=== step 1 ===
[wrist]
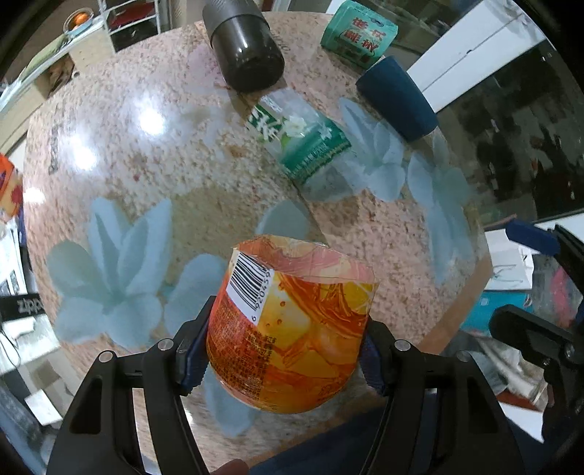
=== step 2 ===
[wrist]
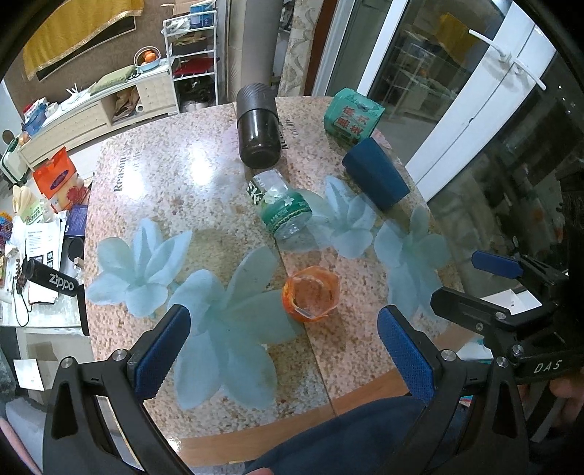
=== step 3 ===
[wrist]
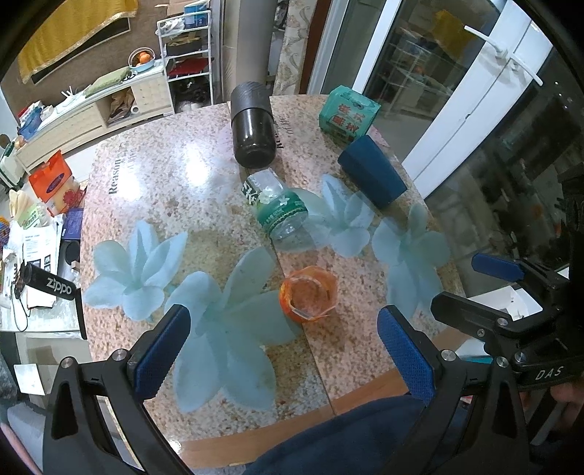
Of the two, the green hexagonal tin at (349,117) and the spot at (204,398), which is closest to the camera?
The closer one is the spot at (204,398).
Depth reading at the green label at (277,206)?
I'd estimate 26.8 centimetres.
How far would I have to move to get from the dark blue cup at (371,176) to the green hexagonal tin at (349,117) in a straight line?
Around 12.4 centimetres.
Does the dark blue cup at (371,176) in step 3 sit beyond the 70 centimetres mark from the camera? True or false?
False.
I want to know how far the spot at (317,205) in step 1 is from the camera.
The depth is 22.3 centimetres.
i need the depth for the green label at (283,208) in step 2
27.2 centimetres from the camera.
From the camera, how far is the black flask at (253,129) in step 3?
Depth: 31.2 centimetres.
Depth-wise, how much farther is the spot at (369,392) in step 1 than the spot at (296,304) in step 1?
About 15.6 centimetres.
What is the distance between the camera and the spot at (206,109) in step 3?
It's about 41.3 centimetres away.
